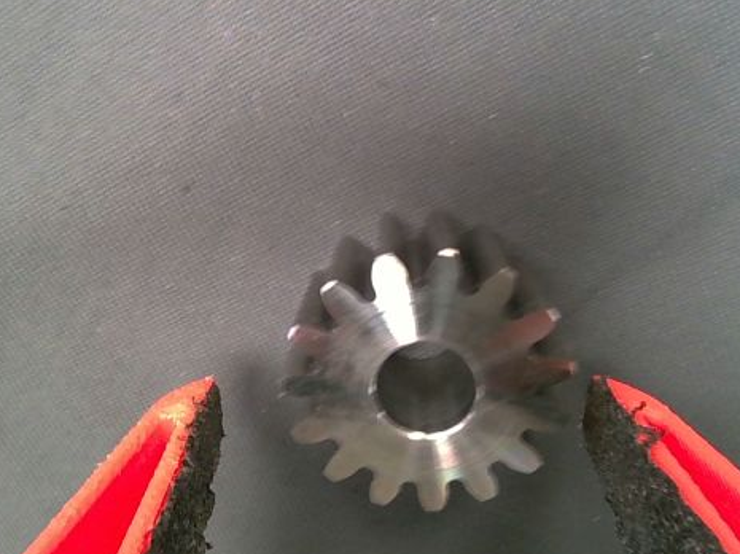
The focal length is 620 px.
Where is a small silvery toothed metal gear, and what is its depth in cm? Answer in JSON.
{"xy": [417, 366], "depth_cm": 9.7}
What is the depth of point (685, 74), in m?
0.097
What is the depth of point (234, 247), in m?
0.110
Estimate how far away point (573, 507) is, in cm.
12.0
